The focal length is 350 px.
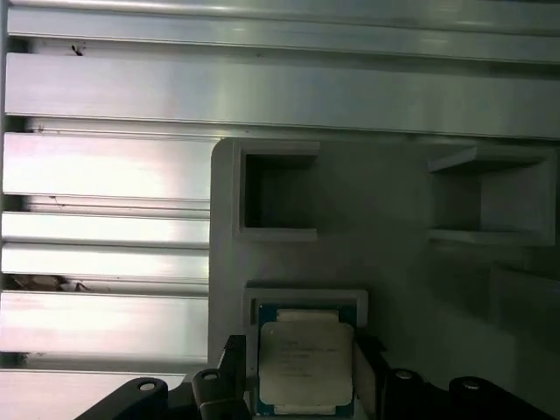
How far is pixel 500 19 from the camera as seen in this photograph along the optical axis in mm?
179

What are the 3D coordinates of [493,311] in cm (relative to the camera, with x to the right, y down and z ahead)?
(10.8, 4.8, 17.1)

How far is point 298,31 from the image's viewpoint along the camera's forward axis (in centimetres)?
17.6

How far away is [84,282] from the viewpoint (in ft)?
0.578

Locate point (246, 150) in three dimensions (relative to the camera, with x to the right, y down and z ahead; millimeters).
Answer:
(-12, -25, 132)

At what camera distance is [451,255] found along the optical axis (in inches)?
6.76

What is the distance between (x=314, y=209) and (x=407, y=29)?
0.106 m

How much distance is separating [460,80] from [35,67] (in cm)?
21.7

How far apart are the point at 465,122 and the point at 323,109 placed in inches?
2.91

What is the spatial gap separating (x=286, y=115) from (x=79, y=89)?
0.105 meters

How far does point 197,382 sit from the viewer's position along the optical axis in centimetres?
10.6

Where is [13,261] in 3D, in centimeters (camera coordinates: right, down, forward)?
(-13.5, 2.3, 17.4)

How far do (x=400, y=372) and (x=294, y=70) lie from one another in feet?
0.470

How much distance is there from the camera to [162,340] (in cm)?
17.5

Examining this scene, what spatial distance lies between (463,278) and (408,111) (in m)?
0.089

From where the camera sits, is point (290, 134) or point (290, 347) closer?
point (290, 347)

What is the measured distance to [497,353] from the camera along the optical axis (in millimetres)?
174

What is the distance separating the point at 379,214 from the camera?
0.171 metres

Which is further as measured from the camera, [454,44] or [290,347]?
[454,44]

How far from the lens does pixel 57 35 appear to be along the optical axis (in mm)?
173
